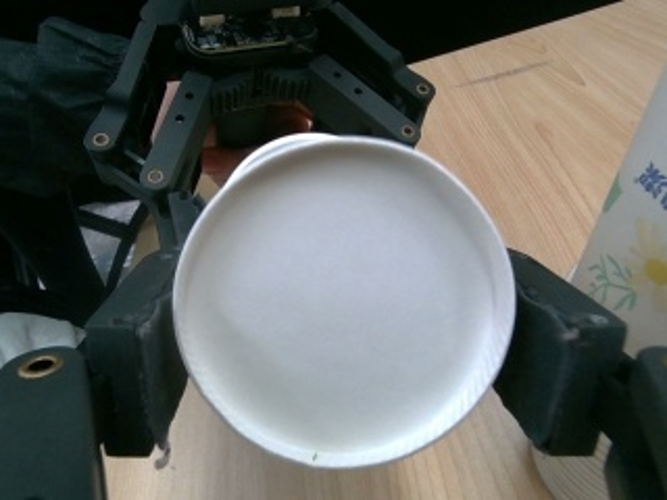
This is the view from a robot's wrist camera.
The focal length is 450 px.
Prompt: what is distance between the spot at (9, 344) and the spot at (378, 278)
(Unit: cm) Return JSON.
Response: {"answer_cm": 35.5}

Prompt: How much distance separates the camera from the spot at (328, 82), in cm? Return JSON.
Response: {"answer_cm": 16.2}

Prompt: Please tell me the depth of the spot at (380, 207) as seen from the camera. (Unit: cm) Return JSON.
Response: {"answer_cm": 7.0}

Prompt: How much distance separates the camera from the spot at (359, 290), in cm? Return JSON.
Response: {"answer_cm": 7.1}

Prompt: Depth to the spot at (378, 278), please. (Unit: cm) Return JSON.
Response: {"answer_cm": 7.1}

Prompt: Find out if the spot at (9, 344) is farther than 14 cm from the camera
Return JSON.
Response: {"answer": true}

